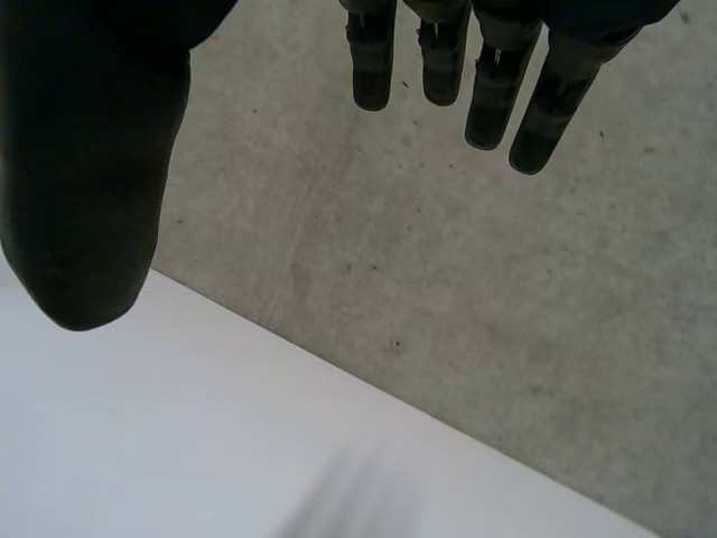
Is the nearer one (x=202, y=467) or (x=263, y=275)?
(x=202, y=467)

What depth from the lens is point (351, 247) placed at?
26.26 inches

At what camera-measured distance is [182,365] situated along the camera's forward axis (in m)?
0.52

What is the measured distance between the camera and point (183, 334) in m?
0.59

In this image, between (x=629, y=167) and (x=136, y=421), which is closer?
(x=136, y=421)

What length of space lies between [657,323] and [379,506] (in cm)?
41.1

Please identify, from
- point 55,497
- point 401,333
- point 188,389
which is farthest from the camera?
point 401,333

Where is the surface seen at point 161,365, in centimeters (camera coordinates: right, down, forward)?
(-22.3, 11.6, 50.8)

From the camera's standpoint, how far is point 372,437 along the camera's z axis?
0.54 metres

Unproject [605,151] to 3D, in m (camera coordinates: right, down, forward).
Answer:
(0.316, -0.143, 0.552)

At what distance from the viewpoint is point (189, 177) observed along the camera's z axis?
0.74m

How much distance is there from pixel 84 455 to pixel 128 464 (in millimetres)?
35

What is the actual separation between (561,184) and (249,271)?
0.48m

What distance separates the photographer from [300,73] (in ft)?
2.18

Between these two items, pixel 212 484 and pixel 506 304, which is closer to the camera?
pixel 212 484

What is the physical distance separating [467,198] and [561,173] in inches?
4.83

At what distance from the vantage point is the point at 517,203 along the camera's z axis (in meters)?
0.59

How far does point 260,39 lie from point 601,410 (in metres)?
0.73

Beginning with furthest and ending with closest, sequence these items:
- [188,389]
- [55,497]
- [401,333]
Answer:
[401,333], [188,389], [55,497]

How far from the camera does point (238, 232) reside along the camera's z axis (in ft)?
2.37

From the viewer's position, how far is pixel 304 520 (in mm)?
396

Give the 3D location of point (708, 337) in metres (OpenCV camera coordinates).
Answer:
(0.436, 0.089, 0.538)

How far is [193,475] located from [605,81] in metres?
0.64
